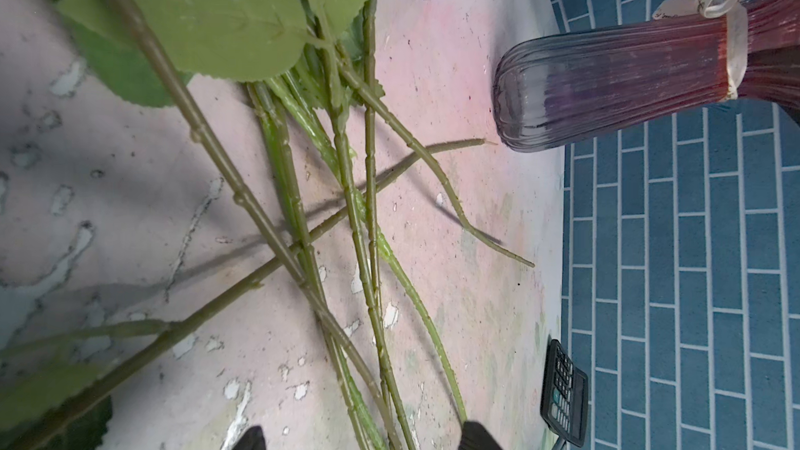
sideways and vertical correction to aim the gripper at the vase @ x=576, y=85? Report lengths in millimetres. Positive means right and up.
(200, 64)

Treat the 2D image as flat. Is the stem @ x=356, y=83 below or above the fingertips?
above

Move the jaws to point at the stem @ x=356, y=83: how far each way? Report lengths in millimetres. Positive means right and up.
(-1, 78)

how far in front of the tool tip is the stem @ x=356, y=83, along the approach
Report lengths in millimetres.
78

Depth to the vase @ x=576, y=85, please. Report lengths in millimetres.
315

